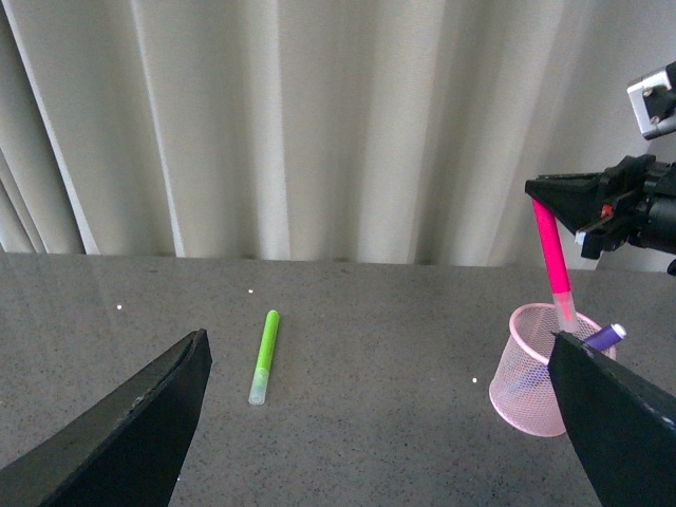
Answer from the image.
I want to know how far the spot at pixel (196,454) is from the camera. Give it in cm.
approximately 36.7 cm
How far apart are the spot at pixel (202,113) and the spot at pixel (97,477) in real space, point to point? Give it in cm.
approximately 54.6 cm
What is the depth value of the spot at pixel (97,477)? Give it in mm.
approximately 61 mm
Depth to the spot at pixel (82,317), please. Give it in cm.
approximately 51.5 cm
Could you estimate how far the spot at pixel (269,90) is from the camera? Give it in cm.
approximately 50.7 cm
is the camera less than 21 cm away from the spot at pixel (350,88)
no
